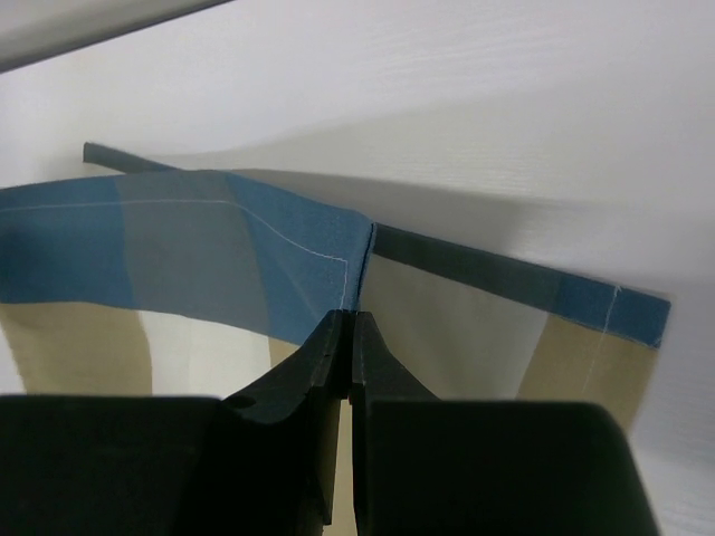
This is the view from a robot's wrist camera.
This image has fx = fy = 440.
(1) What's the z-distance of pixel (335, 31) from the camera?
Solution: 25.9 cm
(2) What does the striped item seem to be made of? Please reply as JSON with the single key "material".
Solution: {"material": "fabric"}
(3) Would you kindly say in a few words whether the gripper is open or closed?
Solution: Closed, pinching the cloth
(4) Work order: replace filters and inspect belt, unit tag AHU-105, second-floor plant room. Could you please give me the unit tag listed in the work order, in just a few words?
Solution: AHU-105
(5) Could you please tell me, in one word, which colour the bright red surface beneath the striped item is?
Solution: White
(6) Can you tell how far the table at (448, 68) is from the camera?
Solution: 22.4 cm
